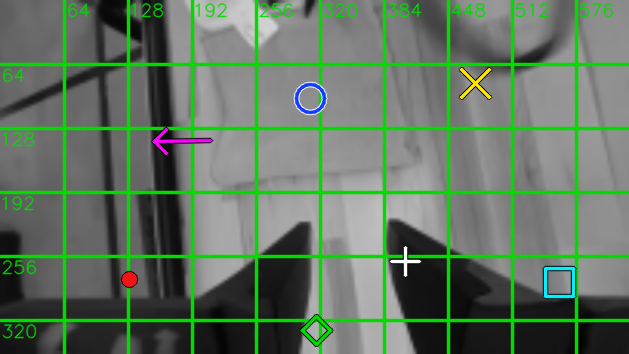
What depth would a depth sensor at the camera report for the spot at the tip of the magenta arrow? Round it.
0.42 meters
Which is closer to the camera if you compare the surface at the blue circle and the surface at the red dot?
the surface at the blue circle
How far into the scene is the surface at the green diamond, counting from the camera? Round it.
0.33 meters
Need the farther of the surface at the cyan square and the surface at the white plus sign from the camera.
the surface at the cyan square
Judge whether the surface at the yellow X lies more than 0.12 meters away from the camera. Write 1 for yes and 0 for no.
1
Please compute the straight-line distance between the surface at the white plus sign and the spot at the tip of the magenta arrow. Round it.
0.42 meters
